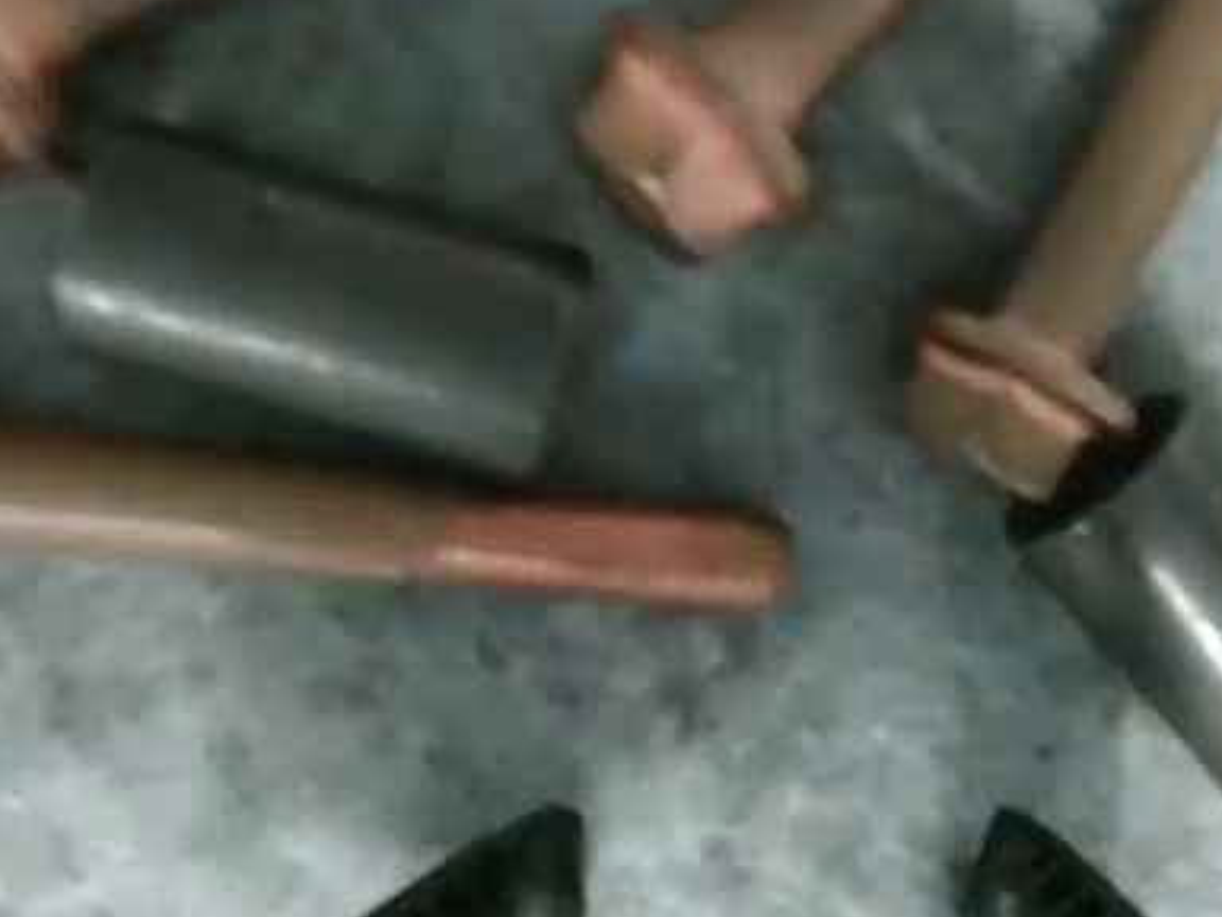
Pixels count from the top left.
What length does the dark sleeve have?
It comes to about 3.6 centimeters.
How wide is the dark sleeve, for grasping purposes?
Something like 1.7 centimeters.
